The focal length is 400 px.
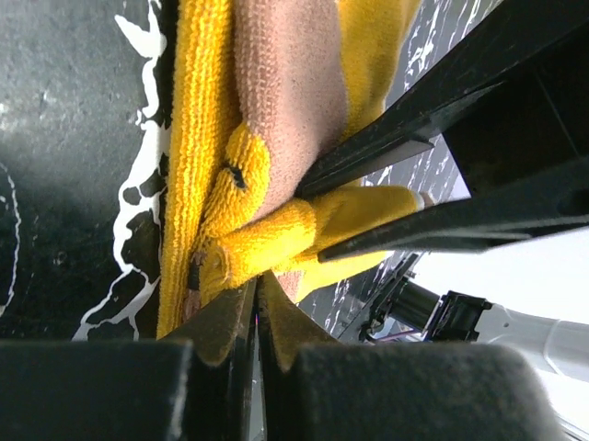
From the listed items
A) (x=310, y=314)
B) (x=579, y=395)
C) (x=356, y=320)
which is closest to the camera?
(x=310, y=314)

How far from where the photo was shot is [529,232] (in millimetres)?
148

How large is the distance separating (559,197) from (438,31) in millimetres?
186

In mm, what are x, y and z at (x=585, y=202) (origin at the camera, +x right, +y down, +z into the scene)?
(80, -5, 116)

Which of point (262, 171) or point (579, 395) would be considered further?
point (579, 395)

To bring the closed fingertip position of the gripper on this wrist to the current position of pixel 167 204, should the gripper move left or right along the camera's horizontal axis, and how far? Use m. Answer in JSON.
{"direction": "left", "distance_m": 0.018}

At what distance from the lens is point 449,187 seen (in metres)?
0.683

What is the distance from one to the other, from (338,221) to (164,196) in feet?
0.236

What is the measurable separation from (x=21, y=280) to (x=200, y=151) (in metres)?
0.049

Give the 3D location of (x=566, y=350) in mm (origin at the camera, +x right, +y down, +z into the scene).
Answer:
(283, 136, 436)

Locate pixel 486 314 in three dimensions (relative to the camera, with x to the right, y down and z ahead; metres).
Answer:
(0.243, 0.121, 0.526)

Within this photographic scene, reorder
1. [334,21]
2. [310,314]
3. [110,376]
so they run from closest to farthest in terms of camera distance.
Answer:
[110,376] < [334,21] < [310,314]

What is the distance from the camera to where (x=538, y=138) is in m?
0.148

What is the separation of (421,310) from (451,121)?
0.473 metres

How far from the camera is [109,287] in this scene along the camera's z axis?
100 millimetres

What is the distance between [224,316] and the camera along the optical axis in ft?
0.305

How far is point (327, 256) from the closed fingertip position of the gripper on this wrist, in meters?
0.028

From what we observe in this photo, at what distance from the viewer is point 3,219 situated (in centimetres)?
6.9

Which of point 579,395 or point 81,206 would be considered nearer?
point 81,206

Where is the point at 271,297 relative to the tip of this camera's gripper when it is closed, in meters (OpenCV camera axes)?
(0.009, 0.001, -0.039)

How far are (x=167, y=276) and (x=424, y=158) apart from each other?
13.60 inches

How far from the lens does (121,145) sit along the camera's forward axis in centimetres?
8.6

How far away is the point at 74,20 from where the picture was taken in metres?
0.067

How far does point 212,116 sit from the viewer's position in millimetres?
96

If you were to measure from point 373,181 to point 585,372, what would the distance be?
1.085 feet

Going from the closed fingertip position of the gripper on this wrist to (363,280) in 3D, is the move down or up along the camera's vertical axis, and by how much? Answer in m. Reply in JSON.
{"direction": "down", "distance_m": 0.039}

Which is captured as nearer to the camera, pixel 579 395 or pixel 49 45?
pixel 49 45
